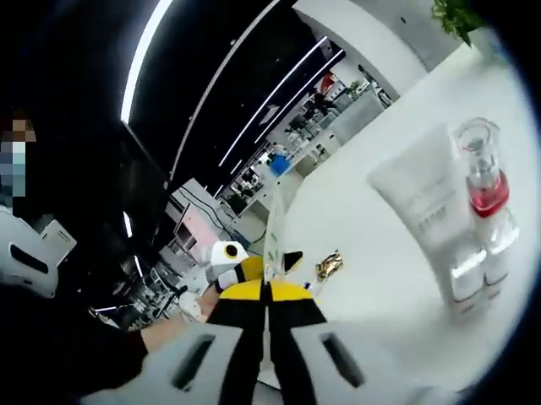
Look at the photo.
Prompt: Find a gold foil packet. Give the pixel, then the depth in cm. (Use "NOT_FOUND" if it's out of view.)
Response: (329,266), 34.2 cm

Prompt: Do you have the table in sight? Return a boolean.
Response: true

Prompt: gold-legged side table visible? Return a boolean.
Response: false

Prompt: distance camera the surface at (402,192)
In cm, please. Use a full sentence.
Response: The surface at (402,192) has a depth from the camera of 29.3 cm.

